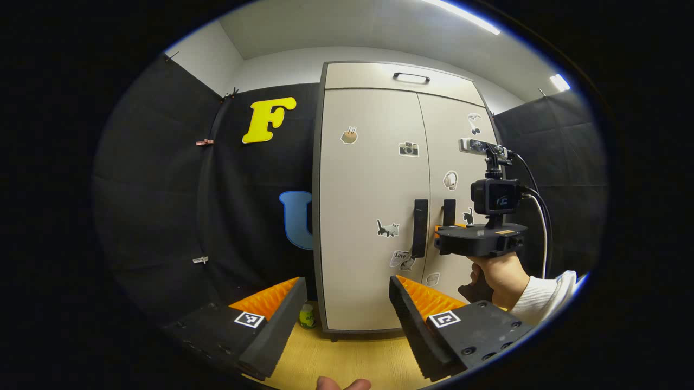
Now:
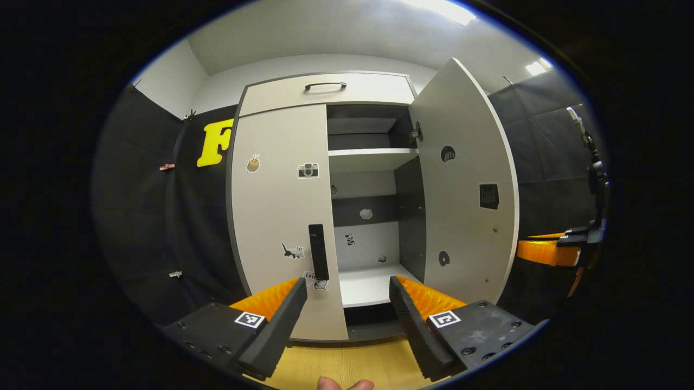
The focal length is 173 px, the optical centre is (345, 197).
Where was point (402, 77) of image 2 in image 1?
[469, 81]
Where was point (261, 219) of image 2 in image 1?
[356, 193]
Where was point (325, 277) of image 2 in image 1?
[420, 255]
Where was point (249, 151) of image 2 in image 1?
[343, 123]
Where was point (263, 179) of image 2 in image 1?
[359, 152]
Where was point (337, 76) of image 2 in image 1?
[416, 70]
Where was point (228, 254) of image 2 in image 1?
[270, 238]
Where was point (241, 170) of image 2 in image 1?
[332, 141]
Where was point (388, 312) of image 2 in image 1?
hidden
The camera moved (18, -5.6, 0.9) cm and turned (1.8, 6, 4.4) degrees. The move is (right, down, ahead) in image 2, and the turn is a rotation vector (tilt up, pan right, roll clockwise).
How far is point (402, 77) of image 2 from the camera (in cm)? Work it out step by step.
Same point in image 1: (469, 81)
Lens distortion: too large to triangulate
Depth ≈ 39.7 cm
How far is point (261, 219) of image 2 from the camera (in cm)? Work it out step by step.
Same point in image 1: (356, 193)
Lens distortion: too large to triangulate
Depth ≈ 36.7 cm
